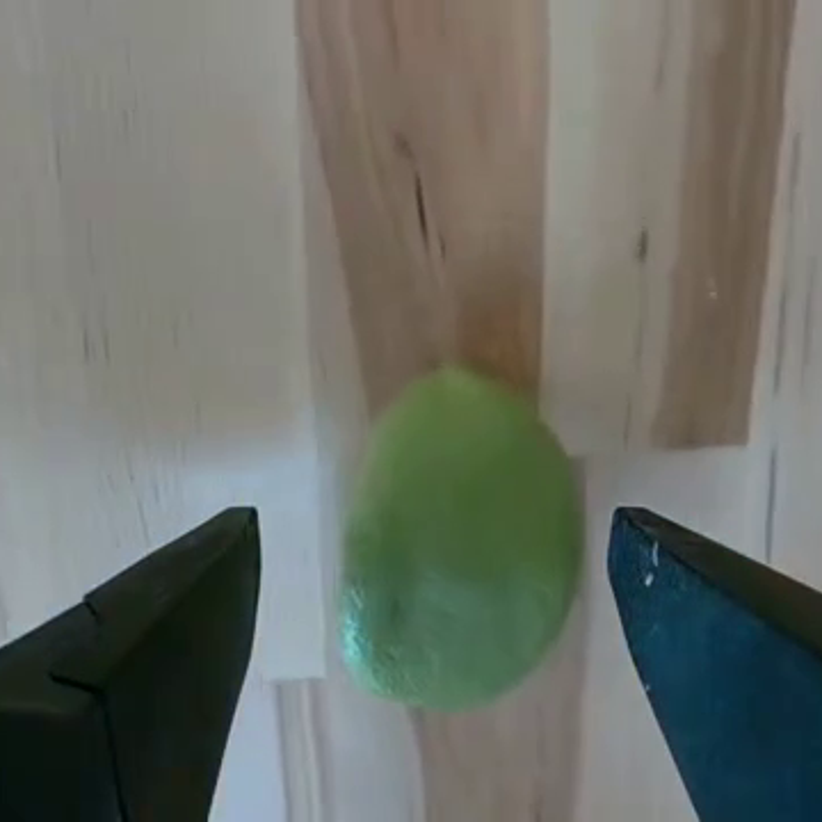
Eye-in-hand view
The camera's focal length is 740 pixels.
(1) Does a 6 cm opening suffice to grasp the green fruit across its width? Write 1 for yes and 0 for no.
Solution: 1
